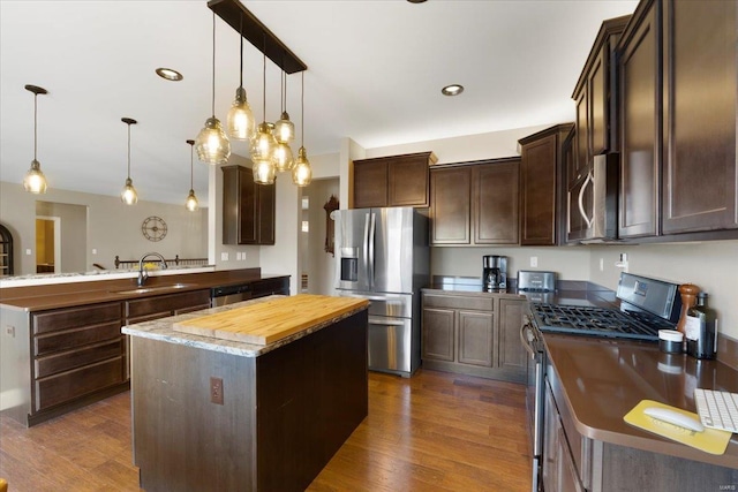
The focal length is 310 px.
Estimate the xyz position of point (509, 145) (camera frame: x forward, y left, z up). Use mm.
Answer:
(3652, -1630, 1168)

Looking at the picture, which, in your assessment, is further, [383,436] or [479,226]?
[479,226]

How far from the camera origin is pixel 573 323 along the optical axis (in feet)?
5.86

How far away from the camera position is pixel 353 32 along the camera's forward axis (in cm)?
202

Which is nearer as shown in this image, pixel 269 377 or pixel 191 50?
pixel 269 377

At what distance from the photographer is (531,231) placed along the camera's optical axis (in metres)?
3.08

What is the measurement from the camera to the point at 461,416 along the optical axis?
251cm

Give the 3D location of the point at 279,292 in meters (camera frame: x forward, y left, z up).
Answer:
(4.67, 1.33, -0.69)

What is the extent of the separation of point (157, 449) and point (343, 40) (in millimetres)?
2644

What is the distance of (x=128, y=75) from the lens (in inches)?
99.4

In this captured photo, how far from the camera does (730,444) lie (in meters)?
0.73

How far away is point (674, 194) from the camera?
973 mm

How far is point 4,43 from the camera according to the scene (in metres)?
2.10

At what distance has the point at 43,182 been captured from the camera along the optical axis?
299 cm

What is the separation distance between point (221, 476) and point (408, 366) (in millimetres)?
2121

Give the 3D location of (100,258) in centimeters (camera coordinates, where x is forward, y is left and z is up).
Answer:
(764, 652, -31)

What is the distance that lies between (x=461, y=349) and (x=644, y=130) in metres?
2.62

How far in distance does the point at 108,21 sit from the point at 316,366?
7.97ft

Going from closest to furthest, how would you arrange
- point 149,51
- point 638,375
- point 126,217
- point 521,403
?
point 638,375, point 149,51, point 521,403, point 126,217

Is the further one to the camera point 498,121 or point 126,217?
point 126,217

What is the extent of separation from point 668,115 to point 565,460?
121 centimetres

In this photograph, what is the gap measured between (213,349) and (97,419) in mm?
1948

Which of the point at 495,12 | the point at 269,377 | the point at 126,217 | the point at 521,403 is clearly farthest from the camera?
the point at 126,217
